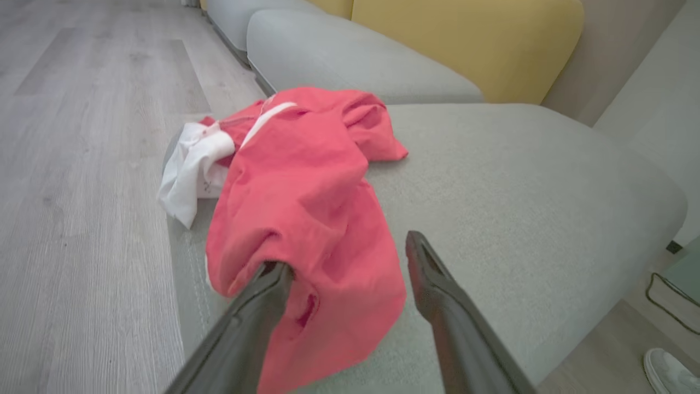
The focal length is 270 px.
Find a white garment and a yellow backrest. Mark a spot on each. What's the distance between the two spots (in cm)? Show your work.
White garment: pixel (193, 173), depth ≈ 25.8 cm
Yellow backrest: pixel (501, 40), depth ≈ 99.7 cm
Offset in the image plane ≈ 90.9 cm
Depth offset = 99.7 - 25.8 = 73.9 cm
Straight-line distance = √(offset in the image plane² + depth offset²) = √(90.9² + 73.9²) = 117.1 cm
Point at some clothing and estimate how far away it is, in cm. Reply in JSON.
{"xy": [329, 133], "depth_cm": 21.1}
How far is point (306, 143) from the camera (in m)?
0.202
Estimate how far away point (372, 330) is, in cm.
15.4
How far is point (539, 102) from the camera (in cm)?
120.0
